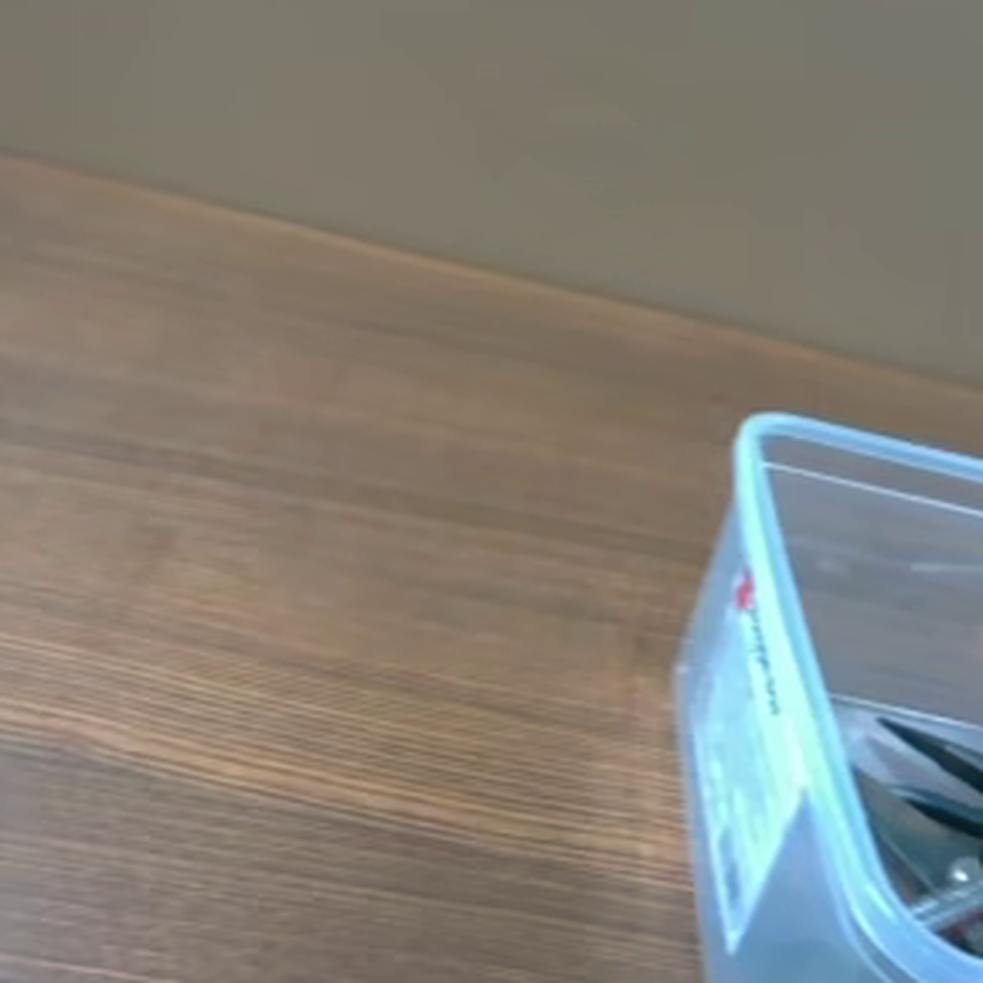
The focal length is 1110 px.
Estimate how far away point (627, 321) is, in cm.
60.2
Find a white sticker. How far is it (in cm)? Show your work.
Pixel: (753, 773)
Edge pixels: (751, 576), (751, 913)
Apparent size = 913 - 576 = 337 px
Real size: about 7.7 cm
Depth = focal length * real size / apparent size = 1110 * 7.7 / 337 = 25.4 cm
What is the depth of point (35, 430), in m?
0.405
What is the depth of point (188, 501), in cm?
39.1
